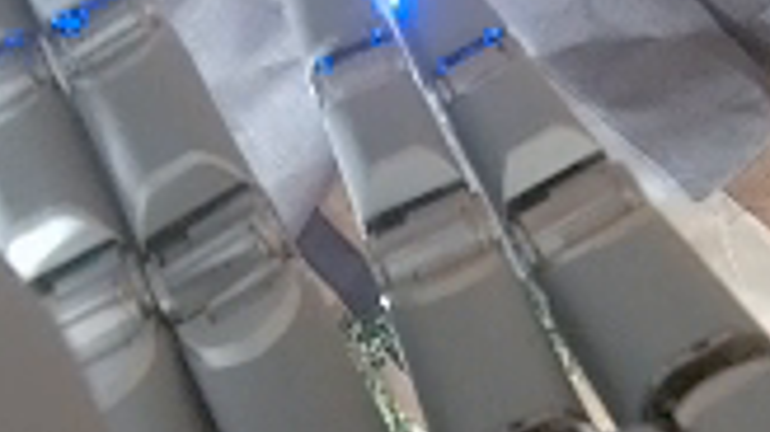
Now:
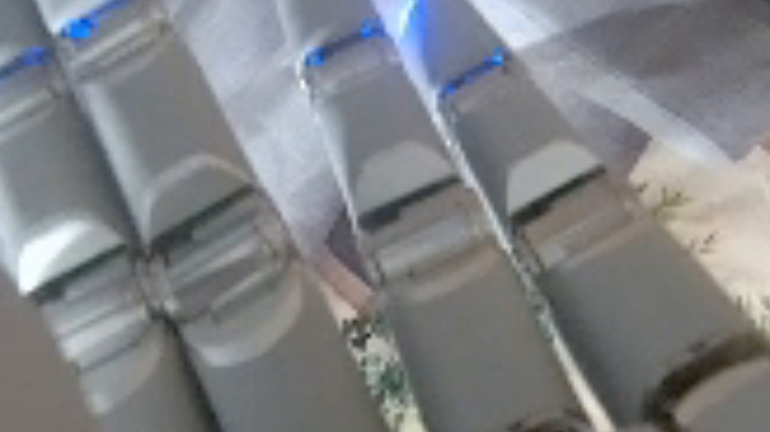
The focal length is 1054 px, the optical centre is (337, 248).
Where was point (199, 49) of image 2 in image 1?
[189, 44]
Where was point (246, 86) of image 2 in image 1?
[227, 81]
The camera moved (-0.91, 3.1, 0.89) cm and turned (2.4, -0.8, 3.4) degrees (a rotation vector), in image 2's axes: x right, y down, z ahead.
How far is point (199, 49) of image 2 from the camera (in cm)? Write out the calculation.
Match in image 1: (189, 44)
Lens distortion: small, but non-square pixels can throw off triangulation
Depth ~ 71.5 cm
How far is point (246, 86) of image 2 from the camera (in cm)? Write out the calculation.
Match in image 1: (227, 81)
Lens distortion: small, but non-square pixels can throw off triangulation
Depth ~ 70.5 cm
